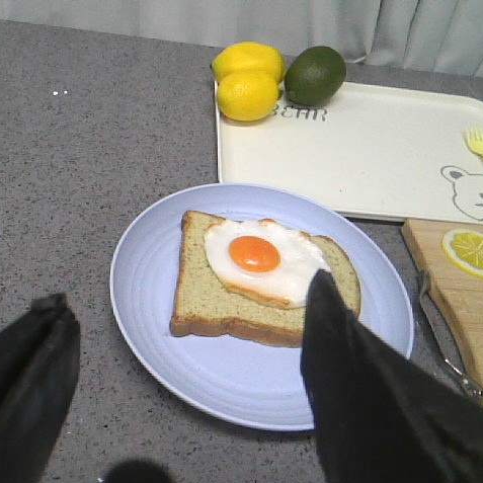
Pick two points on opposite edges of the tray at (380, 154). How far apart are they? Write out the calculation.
Physical size ≈ 31.4 cm
Edge pixels: (218, 142), (479, 157)
Size in the image = √((479 − 218)² + (157 − 142)²) = 261 px
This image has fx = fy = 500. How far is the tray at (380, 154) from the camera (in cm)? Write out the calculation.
Depth = focal length × physical size / size in the image = 500 × 31.4 / 261 = 60.2 cm
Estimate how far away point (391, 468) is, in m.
0.08
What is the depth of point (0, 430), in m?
0.07
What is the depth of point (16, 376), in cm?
8.2
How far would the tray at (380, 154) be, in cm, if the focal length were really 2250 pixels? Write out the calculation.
Depth = focal length × physical size / size in the image = 2250 × 31.4 / 261 = 270.7 cm
